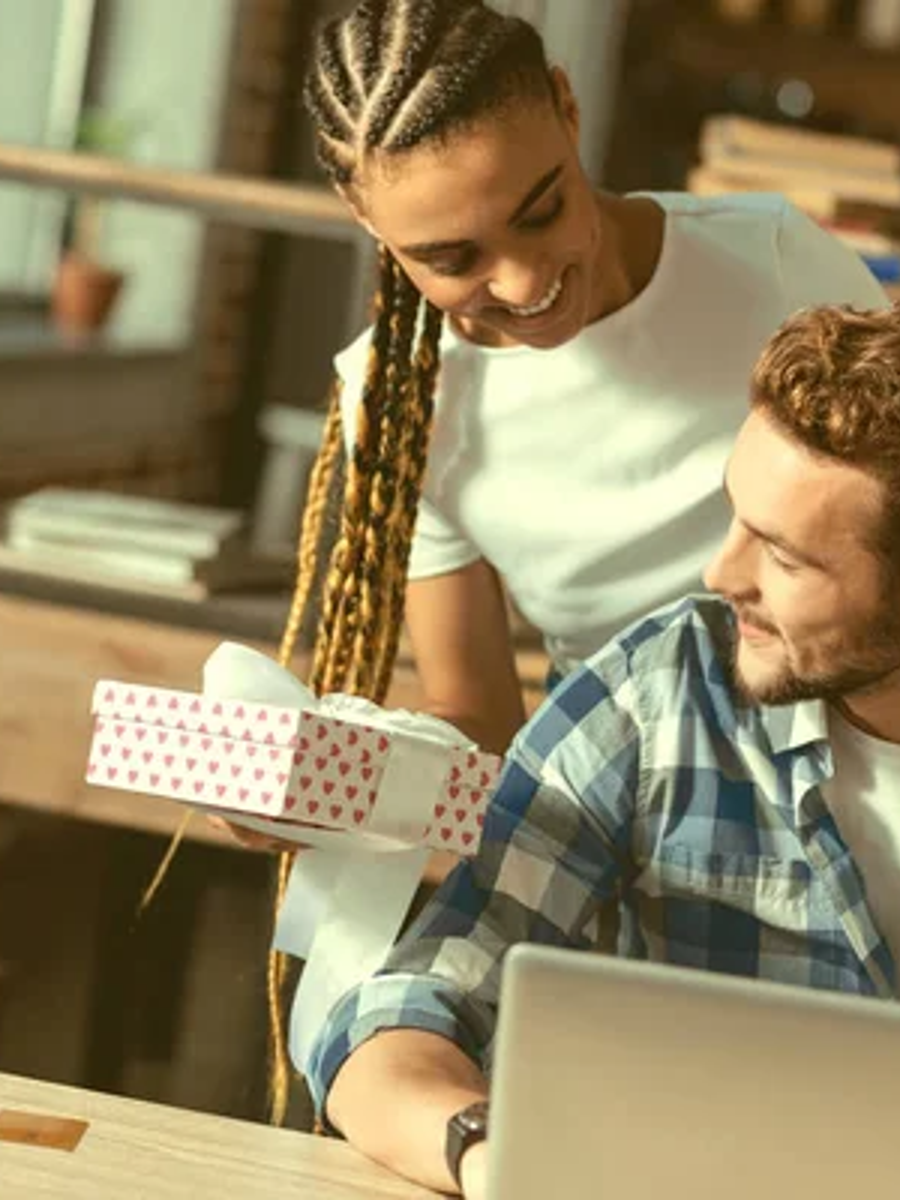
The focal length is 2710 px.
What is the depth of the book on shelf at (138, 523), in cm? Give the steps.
Edges: (10, 508), (236, 536)
Real size ≈ 28.1 cm
Apparent size = sqrt((236 - 10)^2 + (536 - 508)^2) = 228 px
Distance from the camera = focal length * real size / apparent size = 2710 * 28.1 / 228 = 334.0 cm
